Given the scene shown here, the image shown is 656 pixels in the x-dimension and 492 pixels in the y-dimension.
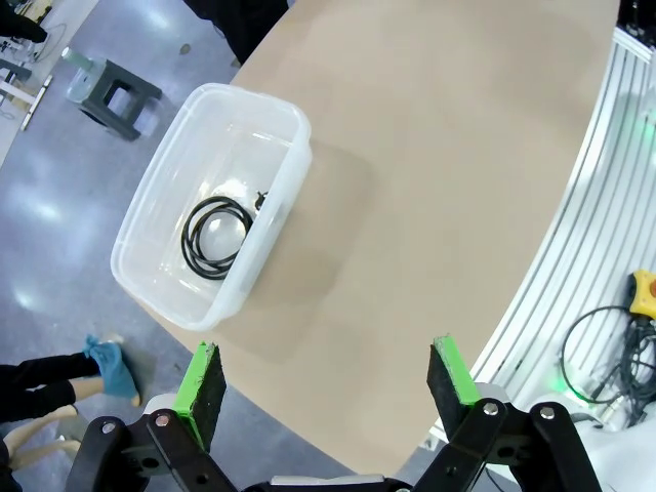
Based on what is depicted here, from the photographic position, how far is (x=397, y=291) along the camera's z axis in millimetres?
517

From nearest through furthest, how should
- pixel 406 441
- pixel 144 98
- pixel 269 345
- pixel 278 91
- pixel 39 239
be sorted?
pixel 406 441
pixel 269 345
pixel 278 91
pixel 144 98
pixel 39 239

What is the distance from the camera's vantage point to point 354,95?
1.888 feet

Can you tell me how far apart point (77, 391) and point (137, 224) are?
1257 mm

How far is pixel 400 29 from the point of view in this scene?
575mm

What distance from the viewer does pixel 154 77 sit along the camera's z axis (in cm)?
186.7

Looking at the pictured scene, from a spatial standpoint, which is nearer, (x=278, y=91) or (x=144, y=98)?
(x=278, y=91)

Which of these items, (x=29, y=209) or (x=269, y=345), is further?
(x=29, y=209)

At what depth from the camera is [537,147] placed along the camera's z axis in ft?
1.628

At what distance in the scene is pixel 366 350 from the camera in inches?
20.30

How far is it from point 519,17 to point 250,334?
0.739 meters

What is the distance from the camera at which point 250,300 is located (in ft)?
1.852

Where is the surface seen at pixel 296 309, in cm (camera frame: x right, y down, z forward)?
(-4.4, 8.2, 54.6)

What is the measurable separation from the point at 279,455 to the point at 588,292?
1.348 metres

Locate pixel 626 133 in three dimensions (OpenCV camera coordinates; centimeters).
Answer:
(64.9, -25.9, 58.3)

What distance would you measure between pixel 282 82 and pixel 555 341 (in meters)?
0.682

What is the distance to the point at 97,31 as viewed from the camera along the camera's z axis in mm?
2145
